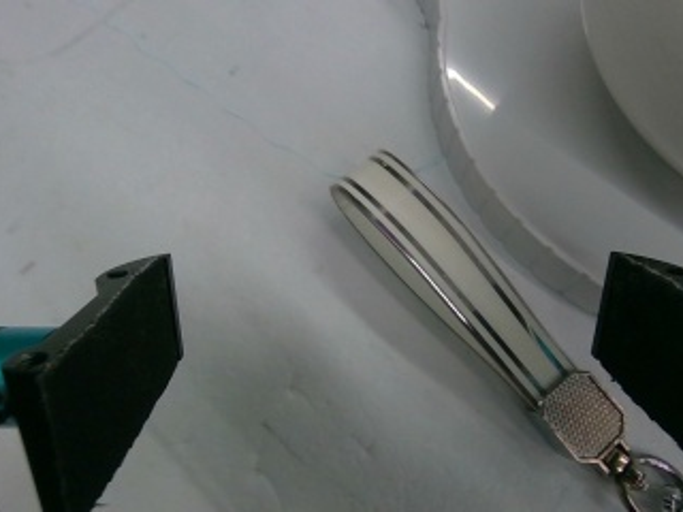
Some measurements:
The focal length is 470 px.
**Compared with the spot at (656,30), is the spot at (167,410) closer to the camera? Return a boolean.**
false

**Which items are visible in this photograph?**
Strap keychain, black gripper jaws, round white object, white surface

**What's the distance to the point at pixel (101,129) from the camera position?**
Maybe 14.9 cm.

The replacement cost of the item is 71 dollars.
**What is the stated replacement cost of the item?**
The stated replacement cost is 71 dollars.

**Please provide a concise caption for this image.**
Striped keychain strap between gripper jaws

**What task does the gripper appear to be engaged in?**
Possibly approaching an item to grasp it

